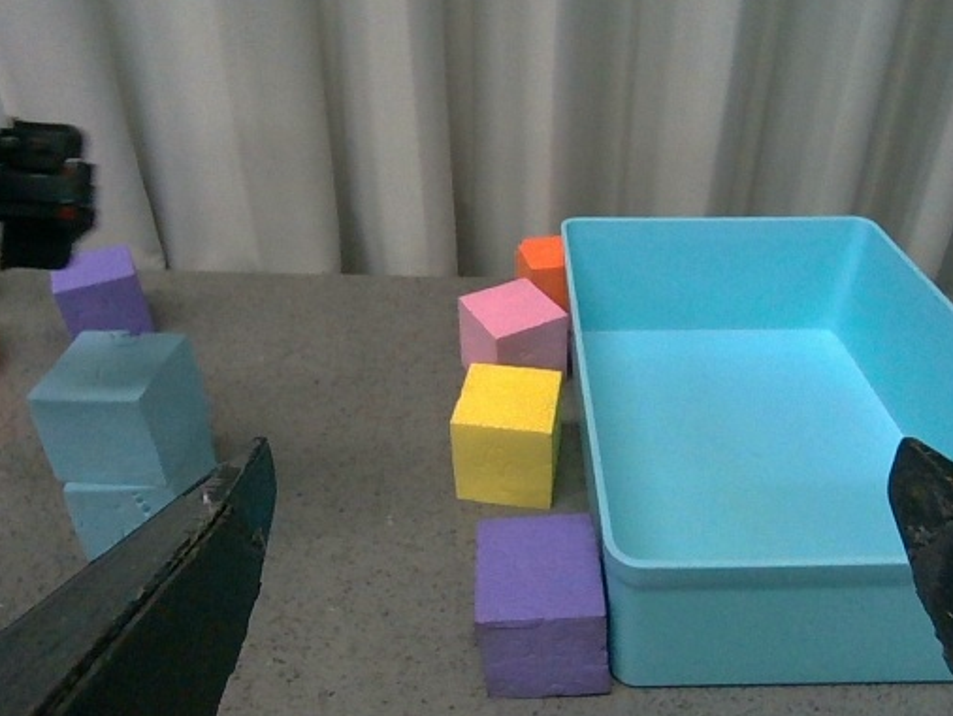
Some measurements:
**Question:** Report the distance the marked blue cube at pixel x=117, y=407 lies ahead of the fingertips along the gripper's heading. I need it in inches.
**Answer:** Depth-wise, along the approach, the marked blue cube at pixel x=117, y=407 lies in front of the fingers by 8.5 in.

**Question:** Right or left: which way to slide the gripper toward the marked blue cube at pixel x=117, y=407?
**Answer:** To grasp the marked blue cube at pixel x=117, y=407, the jaws have to slide left.

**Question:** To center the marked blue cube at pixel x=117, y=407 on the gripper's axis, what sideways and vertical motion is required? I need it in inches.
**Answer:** The sideways and vertical offset from the gripper's axis to the marked blue cube at pixel x=117, y=407 is 8.0 in left and 6.6 in down.

